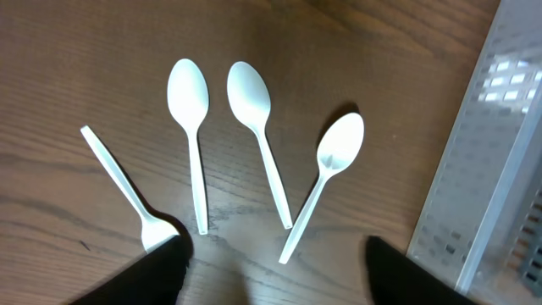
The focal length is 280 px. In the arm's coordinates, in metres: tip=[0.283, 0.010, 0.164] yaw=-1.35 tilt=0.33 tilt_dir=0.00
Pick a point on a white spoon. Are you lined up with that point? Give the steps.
White spoon: at (187, 85)
Spot straight below the gripper: (258, 164)
Error right in the image ≈ -0.065 m
Error up in the image ≈ 0.073 m
Image right, in the arm's axes = (cos(yaw), sin(yaw)) = (cos(-1.35), sin(-1.35)) = (0.219, -0.976)
Image up, in the arm's axes = (-sin(yaw), cos(yaw)) = (0.976, 0.219)
Move = error right · image right + error up · image up = -0.065 · (0.219, -0.976) + 0.073 · (0.976, 0.219) = (0.057, 0.079) m
Target = tip + move = (0.283, 0.010) + (0.057, 0.079) = (0.340, 0.089) m
Length of the move = √(0.057² + 0.079²) = 0.097 m
Lined up (within 0.02 m)? 0.097 ≥ 0.02, so no
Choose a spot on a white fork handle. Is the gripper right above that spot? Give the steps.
White fork handle: at (102, 153)
Spot straight below the gripper: (258, 164)
Error right in the image ≈ -0.146 m
Error up in the image ≈ 0.010 m
Image right, in the arm's axes = (cos(yaw), sin(yaw)) = (cos(-1.35), sin(-1.35)) = (0.219, -0.976)
Image up, in the arm's axes = (-sin(yaw), cos(yaw)) = (0.976, 0.219)
Move = error right · image right + error up · image up = -0.146 · (0.219, -0.976) + 0.010 · (0.976, 0.219) = (-0.022, 0.145) m
Target = tip + move = (0.283, 0.010) + (-0.022, 0.145) = (0.261, 0.155) m
Length of the move = √((-0.022)² + 0.145²) = 0.147 m
Lined up (within 0.02 m)? 0.147 ≥ 0.02, so no
